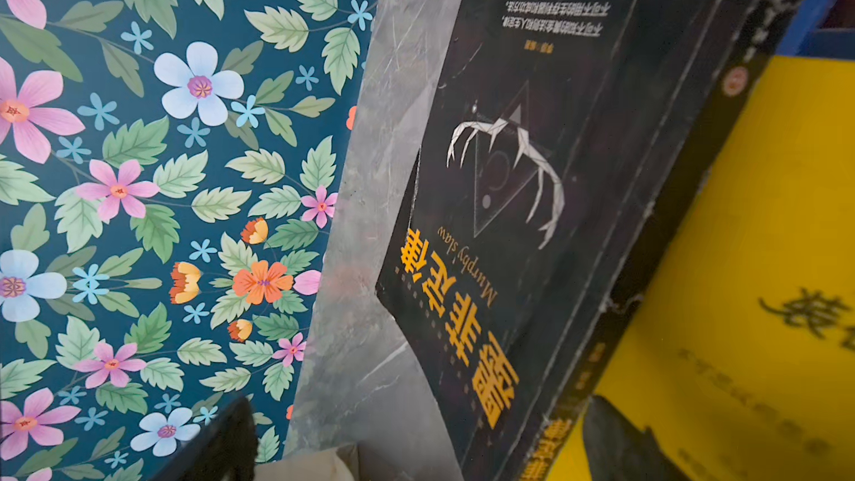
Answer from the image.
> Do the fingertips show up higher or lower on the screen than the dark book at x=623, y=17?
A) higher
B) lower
B) lower
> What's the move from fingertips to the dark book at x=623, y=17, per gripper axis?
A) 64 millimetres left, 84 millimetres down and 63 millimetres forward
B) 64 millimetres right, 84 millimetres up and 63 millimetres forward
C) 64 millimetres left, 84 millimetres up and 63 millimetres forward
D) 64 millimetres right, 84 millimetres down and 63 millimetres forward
B) 64 millimetres right, 84 millimetres up and 63 millimetres forward
